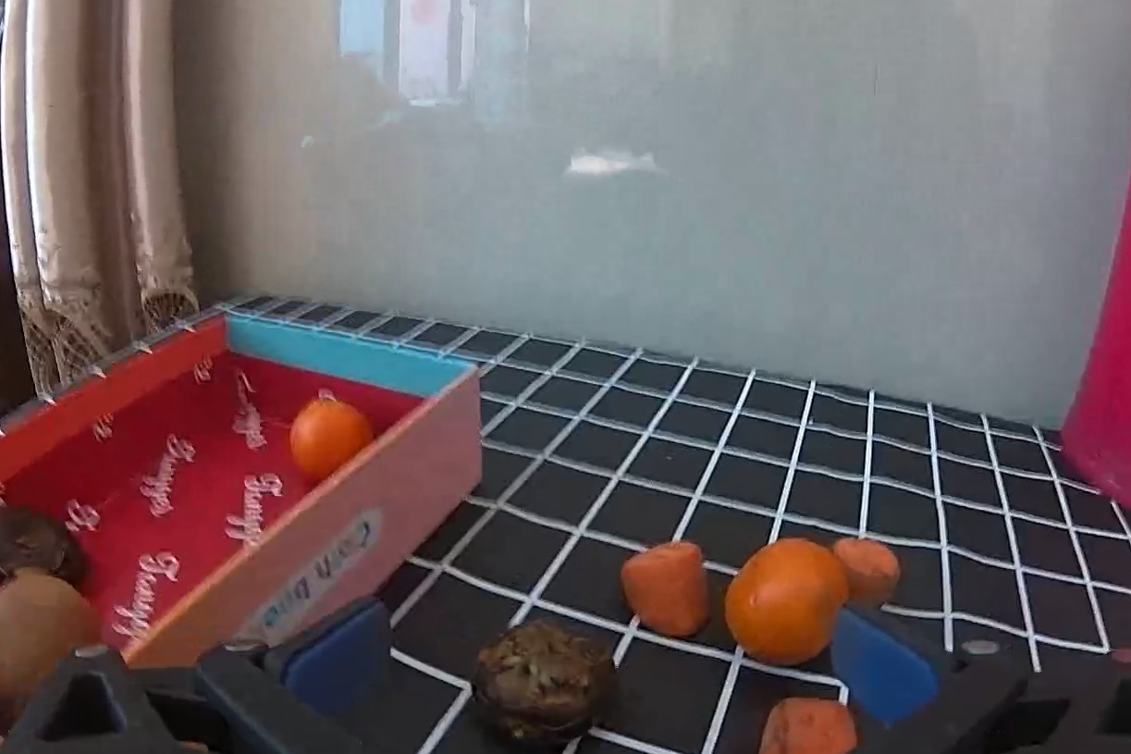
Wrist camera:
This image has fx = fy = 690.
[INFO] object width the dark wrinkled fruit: 4 cm
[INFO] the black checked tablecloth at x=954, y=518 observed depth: 29 cm
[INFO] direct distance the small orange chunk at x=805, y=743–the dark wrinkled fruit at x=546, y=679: 7 cm
